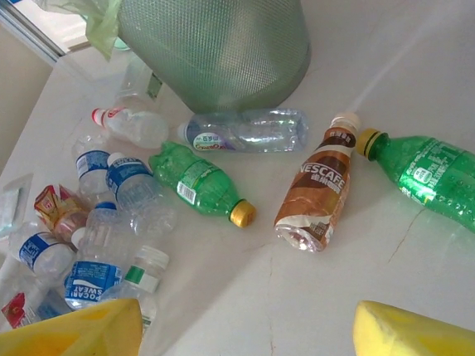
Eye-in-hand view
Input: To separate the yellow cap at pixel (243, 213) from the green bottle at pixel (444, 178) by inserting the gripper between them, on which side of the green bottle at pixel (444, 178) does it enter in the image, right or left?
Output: Left
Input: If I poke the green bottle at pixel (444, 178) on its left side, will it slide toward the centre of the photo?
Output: No
